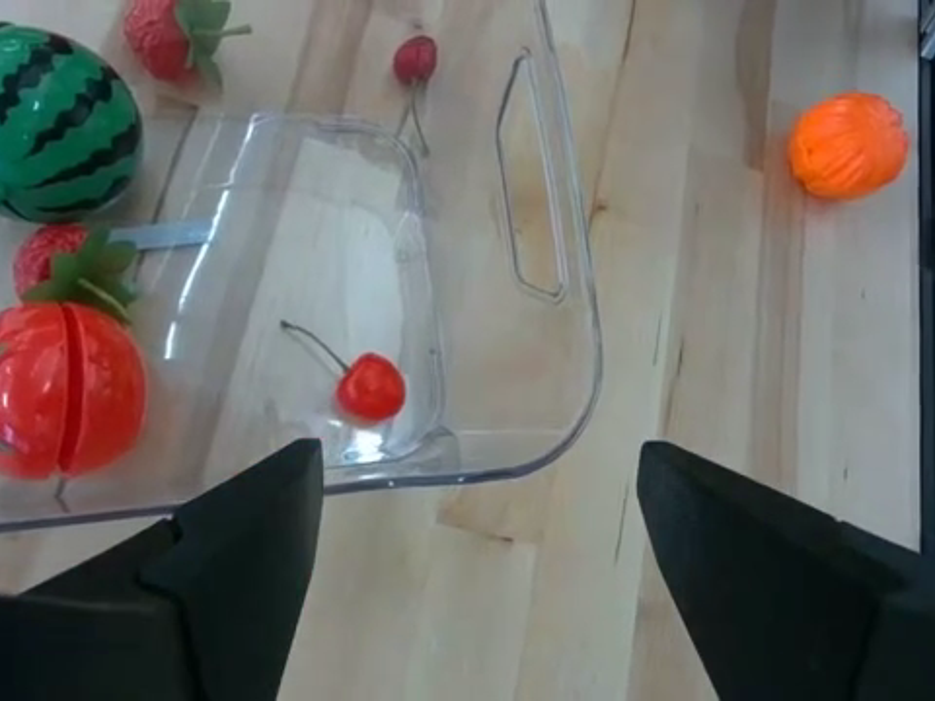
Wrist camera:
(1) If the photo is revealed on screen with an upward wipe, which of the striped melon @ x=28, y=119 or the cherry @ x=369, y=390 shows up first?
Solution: The cherry.
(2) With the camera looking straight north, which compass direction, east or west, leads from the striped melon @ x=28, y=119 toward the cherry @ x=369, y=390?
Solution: East.
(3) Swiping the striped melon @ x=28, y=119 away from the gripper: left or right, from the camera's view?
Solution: Left.
